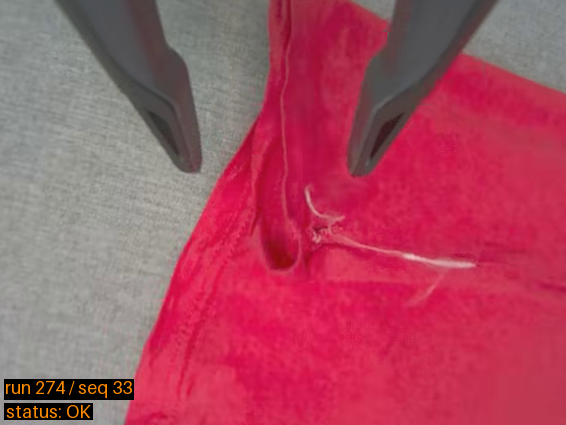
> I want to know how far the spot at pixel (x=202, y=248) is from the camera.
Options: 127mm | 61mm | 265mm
127mm
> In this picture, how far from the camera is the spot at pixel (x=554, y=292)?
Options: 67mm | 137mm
137mm
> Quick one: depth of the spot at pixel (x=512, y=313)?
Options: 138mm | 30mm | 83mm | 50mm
138mm
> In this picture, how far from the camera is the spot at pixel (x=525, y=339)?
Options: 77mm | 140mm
140mm
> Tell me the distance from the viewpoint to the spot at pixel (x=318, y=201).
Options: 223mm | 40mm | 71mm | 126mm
126mm
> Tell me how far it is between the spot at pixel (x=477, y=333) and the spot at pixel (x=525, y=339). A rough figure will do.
20mm
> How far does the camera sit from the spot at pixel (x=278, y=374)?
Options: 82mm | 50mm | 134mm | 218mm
134mm
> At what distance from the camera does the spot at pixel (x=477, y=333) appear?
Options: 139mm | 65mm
139mm
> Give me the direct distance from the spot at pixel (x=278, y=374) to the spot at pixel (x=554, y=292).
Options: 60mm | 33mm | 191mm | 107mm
107mm
